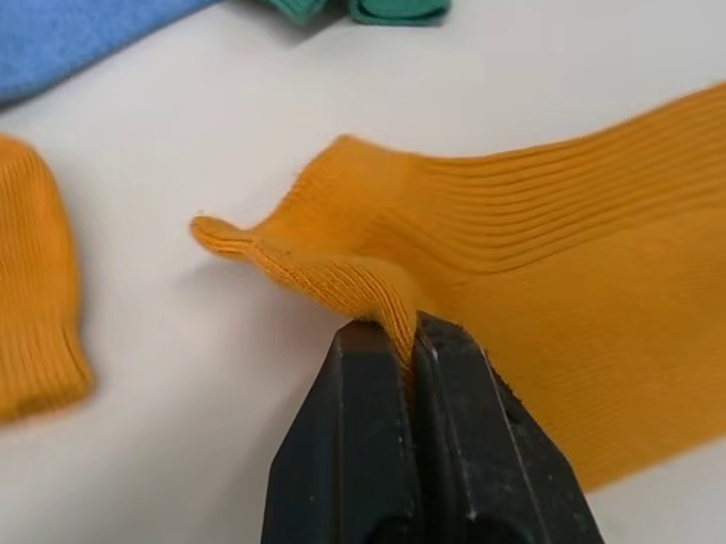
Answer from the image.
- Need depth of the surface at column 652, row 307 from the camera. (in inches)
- I'd estimate 4.9 in.
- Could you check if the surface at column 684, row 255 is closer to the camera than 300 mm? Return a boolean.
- true
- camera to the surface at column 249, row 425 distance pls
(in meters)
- I'd say 0.109 m.
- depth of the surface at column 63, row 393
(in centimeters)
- The depth is 10.6 cm.
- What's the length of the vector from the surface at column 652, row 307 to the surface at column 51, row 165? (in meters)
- About 0.138 m apart.
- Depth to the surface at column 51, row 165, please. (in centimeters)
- That's 14.0 cm.
